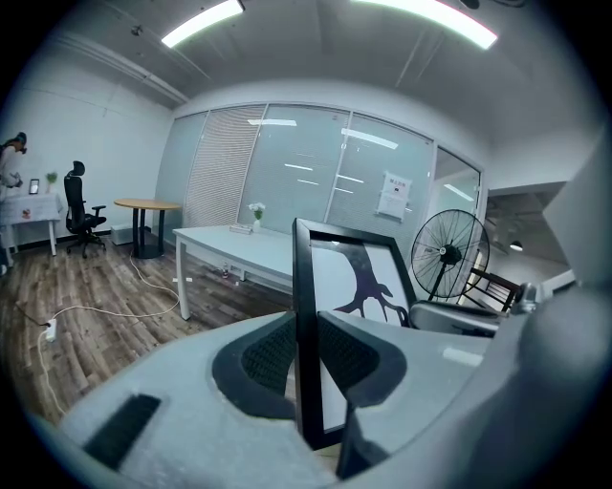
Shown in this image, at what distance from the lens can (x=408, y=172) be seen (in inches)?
53.11

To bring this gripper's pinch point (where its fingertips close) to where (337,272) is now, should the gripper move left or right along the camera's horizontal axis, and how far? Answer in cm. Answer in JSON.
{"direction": "right", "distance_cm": 2.1}

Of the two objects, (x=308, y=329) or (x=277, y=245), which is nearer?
(x=308, y=329)

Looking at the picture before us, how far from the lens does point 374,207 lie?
4.863 feet

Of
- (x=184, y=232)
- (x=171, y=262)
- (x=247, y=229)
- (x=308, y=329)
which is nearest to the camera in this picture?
(x=308, y=329)

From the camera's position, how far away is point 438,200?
1.360 metres

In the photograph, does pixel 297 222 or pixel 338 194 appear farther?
pixel 338 194

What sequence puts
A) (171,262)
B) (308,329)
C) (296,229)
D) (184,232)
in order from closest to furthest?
1. (308,329)
2. (296,229)
3. (184,232)
4. (171,262)

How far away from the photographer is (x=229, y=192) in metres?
1.690

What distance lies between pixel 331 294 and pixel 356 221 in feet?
5.041

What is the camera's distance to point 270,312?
139.2cm

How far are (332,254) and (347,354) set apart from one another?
0.088 m

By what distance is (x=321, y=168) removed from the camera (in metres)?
1.489

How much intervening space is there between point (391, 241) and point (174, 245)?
3.009 m

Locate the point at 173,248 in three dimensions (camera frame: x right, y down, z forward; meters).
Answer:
(-2.225, 0.106, 1.920)

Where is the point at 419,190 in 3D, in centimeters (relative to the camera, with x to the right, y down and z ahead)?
(130.7, -60.3, 136.4)

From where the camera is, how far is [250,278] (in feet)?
6.040

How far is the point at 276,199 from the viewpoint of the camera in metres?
1.618

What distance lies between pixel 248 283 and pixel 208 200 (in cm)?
127.9

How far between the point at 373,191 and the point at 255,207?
1.233 m

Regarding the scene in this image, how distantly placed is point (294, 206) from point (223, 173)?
3.590 ft

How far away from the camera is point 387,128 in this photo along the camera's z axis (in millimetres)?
1296

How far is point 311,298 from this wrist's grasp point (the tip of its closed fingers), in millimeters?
9

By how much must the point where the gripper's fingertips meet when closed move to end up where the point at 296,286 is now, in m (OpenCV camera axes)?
(-0.015, -0.018, 0.005)

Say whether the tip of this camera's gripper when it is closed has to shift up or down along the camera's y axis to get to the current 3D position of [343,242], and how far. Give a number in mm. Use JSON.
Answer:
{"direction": "up", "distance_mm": 54}

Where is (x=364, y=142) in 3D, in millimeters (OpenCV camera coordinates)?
(661, -1129, 1371)

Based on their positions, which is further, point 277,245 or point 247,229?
point 247,229
